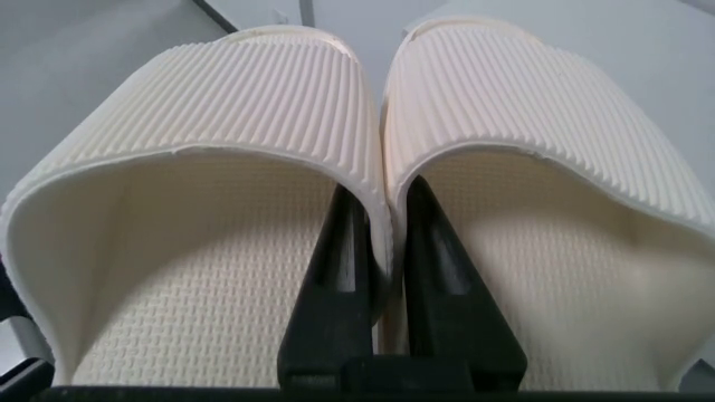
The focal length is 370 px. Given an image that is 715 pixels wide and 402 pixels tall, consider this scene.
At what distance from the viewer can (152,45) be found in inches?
62.95

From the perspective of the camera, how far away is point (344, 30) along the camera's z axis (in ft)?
3.119

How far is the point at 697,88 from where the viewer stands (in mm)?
367

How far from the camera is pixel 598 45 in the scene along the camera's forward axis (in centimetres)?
40.2

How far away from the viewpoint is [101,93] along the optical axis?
1.476 meters

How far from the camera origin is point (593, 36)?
0.409 m

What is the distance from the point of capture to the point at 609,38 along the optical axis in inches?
15.96

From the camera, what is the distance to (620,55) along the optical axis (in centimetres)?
39.3
